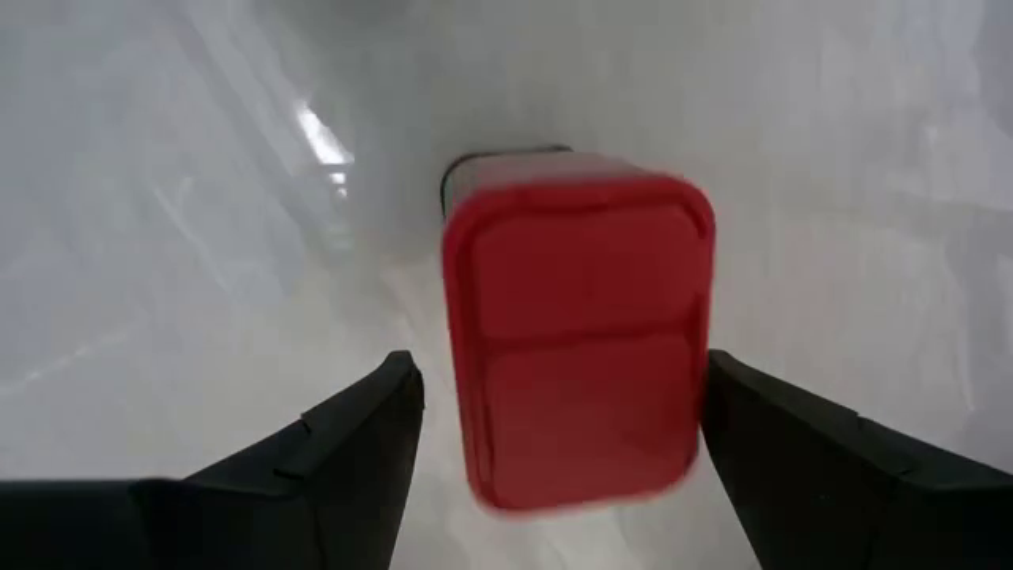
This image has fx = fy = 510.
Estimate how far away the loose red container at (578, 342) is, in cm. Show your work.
Physical size ≈ 4.6 cm
Opposite edges: (450, 331), (708, 331)
Apparent size = 708 - 450 = 258 px
Depth = focal length * physical size / apparent size = 510 * 4.6 / 258 = 9.1 cm
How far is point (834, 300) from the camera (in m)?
0.197
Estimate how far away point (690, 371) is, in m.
0.093
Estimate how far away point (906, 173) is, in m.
0.187
